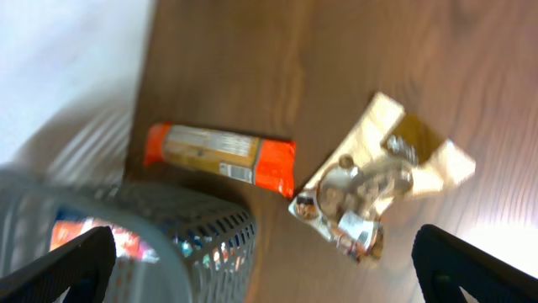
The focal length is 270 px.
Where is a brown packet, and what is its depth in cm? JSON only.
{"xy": [392, 163], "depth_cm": 39.0}
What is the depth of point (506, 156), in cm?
36.4
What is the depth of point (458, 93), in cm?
38.2
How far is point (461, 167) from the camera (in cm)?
33.5
